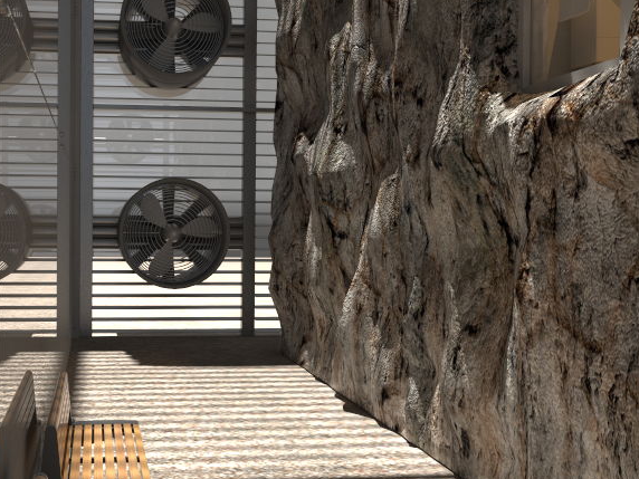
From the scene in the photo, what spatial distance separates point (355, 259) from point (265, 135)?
6349 mm

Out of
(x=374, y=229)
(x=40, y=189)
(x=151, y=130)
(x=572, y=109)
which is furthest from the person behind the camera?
(x=151, y=130)

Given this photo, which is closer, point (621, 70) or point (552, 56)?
point (621, 70)

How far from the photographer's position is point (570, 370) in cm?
536

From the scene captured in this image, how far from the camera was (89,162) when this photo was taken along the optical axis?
15.1 m

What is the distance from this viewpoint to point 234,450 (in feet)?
25.2

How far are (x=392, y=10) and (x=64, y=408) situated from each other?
4761mm

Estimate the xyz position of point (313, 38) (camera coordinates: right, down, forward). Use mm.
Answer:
(-79, -2367, 11724)

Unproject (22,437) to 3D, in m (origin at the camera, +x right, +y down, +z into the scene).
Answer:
(-1.31, 0.88, 4.28)

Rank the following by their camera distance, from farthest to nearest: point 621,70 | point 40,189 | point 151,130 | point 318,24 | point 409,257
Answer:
point 151,130 → point 318,24 → point 409,257 → point 40,189 → point 621,70

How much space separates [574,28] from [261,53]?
390 inches

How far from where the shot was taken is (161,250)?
14553 millimetres

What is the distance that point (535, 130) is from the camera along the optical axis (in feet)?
18.3

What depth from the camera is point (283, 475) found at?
274 inches

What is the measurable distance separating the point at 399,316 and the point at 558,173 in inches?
138

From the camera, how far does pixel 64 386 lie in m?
5.78

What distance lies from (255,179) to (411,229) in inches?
304

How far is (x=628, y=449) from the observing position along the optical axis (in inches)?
194

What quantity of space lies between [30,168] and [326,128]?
6188 millimetres

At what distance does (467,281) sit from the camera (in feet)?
22.9

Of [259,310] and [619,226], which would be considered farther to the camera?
[259,310]

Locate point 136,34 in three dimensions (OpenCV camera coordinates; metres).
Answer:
(-2.80, -3.15, 15.01)

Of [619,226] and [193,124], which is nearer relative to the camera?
[619,226]
